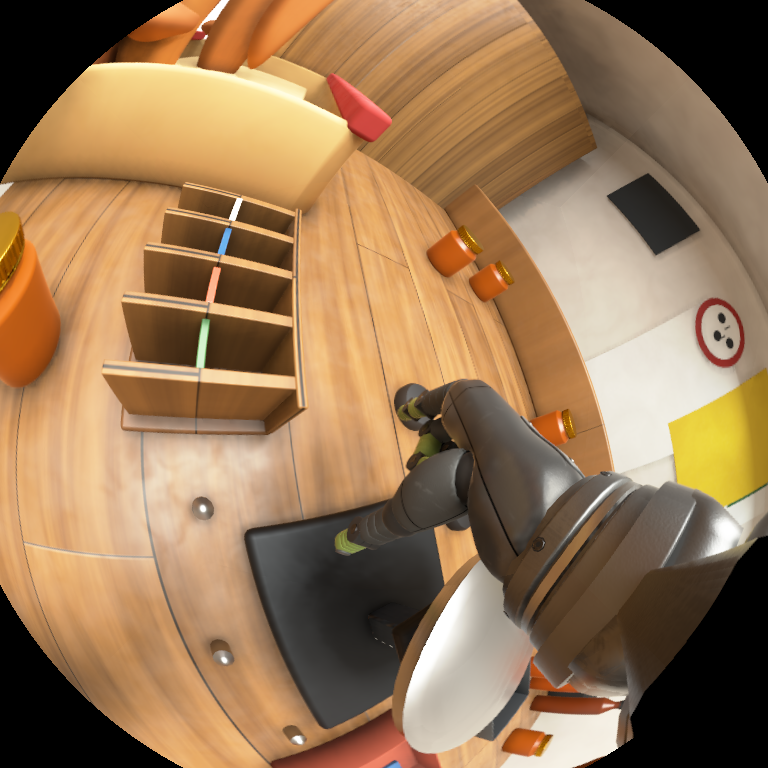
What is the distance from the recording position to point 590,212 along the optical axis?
48.74 inches

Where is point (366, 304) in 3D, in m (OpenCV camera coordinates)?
(-0.027, -0.121, 0.385)

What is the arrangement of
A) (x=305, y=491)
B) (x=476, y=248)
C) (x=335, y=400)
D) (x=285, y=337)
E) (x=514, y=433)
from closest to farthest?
1. (x=514, y=433)
2. (x=285, y=337)
3. (x=305, y=491)
4. (x=335, y=400)
5. (x=476, y=248)

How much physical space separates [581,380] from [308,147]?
2.872 ft

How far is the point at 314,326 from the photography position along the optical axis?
0.304 meters

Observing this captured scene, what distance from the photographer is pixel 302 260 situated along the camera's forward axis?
1.082 feet

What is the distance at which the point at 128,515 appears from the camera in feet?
0.365

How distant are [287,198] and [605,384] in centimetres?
184.8

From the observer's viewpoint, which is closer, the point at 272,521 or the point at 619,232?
the point at 272,521

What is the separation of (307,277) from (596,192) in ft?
7.819

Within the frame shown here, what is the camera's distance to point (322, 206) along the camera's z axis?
415mm

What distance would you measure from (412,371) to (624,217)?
2.178 metres

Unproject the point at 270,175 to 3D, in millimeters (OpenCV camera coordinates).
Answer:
(-160, -294, 260)

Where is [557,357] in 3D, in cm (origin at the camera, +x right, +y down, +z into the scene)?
(56.0, -8.6, 71.2)

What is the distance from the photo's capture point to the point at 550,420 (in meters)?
0.618

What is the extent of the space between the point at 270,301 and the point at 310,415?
119 millimetres

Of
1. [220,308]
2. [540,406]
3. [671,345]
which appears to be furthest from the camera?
[671,345]

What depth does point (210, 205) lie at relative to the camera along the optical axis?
17.1 cm

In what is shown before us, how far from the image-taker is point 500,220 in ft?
2.827

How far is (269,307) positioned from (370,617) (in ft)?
1.015

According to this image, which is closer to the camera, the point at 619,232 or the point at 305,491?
the point at 305,491

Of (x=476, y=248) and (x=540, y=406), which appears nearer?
(x=476, y=248)

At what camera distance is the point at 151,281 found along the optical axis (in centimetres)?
13.5
